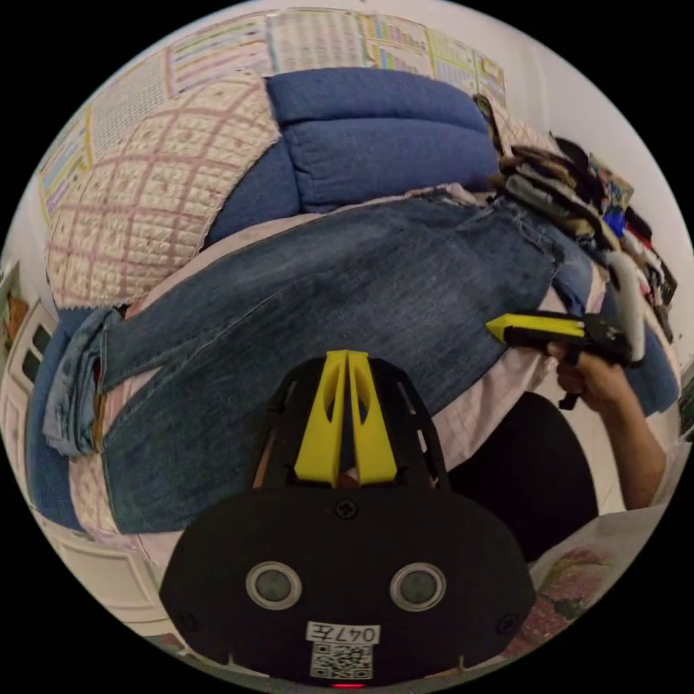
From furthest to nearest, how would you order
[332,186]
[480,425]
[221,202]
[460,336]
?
[332,186] > [221,202] > [460,336] > [480,425]

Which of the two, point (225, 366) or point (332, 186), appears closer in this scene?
point (225, 366)

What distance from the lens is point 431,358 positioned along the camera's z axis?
35.9 centimetres

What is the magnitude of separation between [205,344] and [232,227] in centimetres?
62.3

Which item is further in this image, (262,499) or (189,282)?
(189,282)

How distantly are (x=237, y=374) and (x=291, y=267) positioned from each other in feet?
1.170

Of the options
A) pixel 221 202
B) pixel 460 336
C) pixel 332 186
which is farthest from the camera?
pixel 332 186

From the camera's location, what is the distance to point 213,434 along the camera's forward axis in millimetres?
320

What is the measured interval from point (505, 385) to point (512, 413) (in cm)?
5.4

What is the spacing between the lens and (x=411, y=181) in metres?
0.817

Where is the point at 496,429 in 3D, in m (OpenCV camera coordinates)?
(0.264, 0.135, 0.297)

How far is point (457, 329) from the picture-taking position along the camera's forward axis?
0.380 meters

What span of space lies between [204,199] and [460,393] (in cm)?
106.5

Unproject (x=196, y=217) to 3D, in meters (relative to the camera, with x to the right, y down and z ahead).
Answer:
(-0.629, -0.555, 0.573)

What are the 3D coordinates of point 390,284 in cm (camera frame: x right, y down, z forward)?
(9.2, -16.0, 44.5)

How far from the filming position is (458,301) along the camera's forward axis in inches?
16.04

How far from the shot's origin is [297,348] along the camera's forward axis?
1.323 feet

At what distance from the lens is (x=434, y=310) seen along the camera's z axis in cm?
40.4

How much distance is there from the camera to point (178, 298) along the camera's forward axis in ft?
1.914

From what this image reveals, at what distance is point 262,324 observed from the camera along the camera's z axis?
0.435 metres

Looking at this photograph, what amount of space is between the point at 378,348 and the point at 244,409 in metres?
0.278

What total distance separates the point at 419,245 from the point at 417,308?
0.631ft

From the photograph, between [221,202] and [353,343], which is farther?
[221,202]
